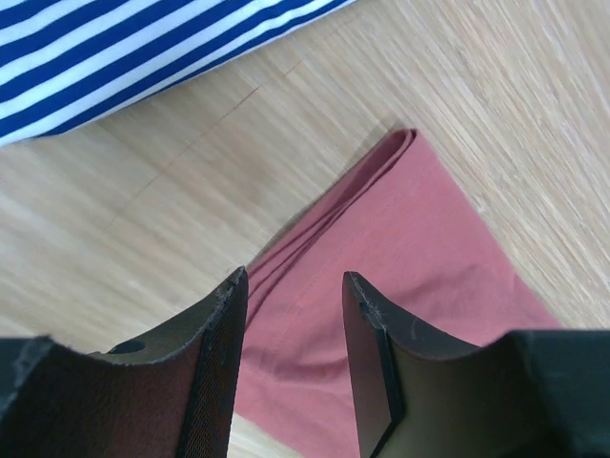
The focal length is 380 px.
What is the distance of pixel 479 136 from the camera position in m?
0.230

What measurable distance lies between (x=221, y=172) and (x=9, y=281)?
110mm

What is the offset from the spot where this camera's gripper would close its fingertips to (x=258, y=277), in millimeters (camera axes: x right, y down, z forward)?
(-23, 7, 57)

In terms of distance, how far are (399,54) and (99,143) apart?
0.520 ft

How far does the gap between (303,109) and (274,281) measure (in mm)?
94

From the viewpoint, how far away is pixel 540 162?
0.817 ft

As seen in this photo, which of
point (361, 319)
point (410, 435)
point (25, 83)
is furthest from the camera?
point (25, 83)

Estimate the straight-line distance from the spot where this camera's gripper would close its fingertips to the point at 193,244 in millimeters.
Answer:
71

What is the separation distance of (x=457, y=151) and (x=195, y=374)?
0.683 feet

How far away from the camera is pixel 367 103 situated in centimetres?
20.3

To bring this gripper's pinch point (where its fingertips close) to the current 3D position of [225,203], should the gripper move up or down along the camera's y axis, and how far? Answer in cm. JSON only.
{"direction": "up", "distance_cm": 3.2}

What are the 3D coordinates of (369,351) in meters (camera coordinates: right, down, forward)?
(0.015, 0.029, 0.089)

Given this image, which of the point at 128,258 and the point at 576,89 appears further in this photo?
the point at 576,89

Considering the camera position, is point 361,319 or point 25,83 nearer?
point 361,319

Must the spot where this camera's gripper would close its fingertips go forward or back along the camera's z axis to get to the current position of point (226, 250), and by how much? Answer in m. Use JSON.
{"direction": "forward", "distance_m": 0.050}

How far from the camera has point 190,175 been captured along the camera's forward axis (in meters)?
0.184

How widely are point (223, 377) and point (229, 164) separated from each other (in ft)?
0.390

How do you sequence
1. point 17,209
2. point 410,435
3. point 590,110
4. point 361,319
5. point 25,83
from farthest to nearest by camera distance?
1. point 590,110
2. point 17,209
3. point 25,83
4. point 361,319
5. point 410,435

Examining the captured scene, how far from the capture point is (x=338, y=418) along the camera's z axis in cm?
25.0

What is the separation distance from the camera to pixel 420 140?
217 mm

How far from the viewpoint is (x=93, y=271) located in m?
0.182

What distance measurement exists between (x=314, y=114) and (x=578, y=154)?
0.640 feet

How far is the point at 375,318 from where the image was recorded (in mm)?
93

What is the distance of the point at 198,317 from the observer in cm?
9.3

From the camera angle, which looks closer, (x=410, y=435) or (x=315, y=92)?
(x=410, y=435)

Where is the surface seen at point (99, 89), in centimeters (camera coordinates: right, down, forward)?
(-7.7, -5.3, 13.7)

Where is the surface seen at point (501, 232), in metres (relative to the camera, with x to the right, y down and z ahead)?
(0.134, 0.001, 0.254)
